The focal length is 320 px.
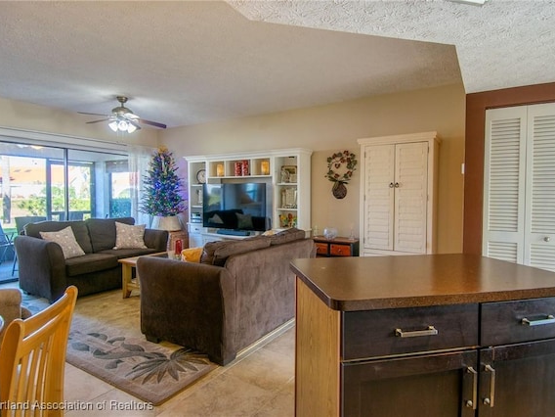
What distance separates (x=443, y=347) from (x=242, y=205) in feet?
14.8

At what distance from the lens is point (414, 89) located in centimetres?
414

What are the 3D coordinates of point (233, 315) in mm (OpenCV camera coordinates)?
(-332, 807, 2462)

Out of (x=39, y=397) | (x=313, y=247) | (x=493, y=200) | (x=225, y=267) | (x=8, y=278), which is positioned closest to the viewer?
(x=39, y=397)

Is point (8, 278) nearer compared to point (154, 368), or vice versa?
point (154, 368)

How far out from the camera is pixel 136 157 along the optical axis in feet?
20.9

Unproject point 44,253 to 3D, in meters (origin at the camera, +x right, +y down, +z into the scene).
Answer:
(-2.66, 0.51, 3.81)

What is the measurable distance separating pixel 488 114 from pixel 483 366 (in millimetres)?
2453

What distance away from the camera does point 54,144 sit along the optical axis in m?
5.40

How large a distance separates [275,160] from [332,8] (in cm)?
352

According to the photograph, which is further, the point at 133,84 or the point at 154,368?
the point at 133,84

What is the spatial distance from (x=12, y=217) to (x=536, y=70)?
6.65 meters

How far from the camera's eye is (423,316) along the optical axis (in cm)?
112

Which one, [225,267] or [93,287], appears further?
[93,287]

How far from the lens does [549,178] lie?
2.60 meters

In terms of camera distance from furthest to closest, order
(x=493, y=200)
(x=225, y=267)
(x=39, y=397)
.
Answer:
(x=493, y=200)
(x=225, y=267)
(x=39, y=397)

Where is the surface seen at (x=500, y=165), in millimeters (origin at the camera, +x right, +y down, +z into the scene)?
(1963, -373, 2786)

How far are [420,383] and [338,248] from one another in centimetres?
322

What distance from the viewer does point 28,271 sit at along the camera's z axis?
410cm

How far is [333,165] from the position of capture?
15.8 ft

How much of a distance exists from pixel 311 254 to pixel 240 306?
1111mm

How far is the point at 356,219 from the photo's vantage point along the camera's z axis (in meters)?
4.67

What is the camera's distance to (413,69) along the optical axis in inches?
138
